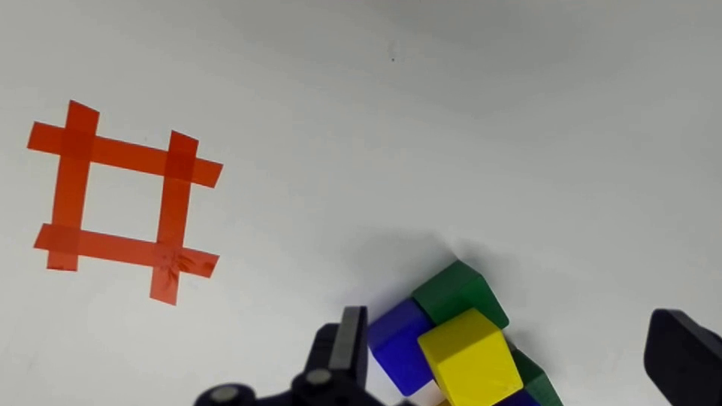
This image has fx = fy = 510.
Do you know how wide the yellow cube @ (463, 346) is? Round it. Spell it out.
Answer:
two inches
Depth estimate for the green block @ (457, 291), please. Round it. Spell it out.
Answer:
fifteen inches
